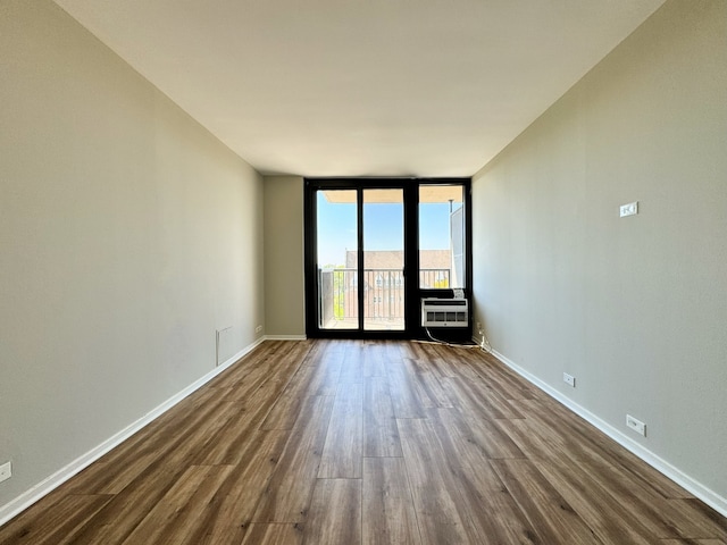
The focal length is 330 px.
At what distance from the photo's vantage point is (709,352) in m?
1.56

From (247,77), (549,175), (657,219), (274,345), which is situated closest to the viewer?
(657,219)

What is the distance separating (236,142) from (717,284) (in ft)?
13.3

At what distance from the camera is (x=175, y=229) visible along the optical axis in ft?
9.27

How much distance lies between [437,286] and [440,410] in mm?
3041

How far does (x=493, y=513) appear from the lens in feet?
4.89

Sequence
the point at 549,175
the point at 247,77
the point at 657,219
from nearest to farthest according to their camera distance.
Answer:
the point at 657,219 < the point at 247,77 < the point at 549,175

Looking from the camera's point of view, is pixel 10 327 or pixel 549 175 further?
pixel 549 175

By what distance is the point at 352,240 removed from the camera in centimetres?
540

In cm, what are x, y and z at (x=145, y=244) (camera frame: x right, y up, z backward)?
(-161, 21, -245)

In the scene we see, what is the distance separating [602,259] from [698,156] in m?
0.82

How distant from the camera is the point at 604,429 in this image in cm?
223

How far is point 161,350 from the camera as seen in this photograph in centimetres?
262

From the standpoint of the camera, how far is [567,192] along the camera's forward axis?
8.77 feet

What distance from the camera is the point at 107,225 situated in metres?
2.09

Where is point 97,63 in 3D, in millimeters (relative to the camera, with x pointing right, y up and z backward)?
(-1620, 1275, -2014)

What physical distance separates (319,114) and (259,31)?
1043 millimetres

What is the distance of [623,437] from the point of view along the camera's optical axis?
207 centimetres

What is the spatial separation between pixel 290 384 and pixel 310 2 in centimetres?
293

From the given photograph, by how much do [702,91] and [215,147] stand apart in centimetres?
379

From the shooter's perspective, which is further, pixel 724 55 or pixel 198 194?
pixel 198 194

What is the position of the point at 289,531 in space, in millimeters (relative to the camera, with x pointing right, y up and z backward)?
(-313, -1093, -1395)

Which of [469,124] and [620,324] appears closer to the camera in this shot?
[620,324]
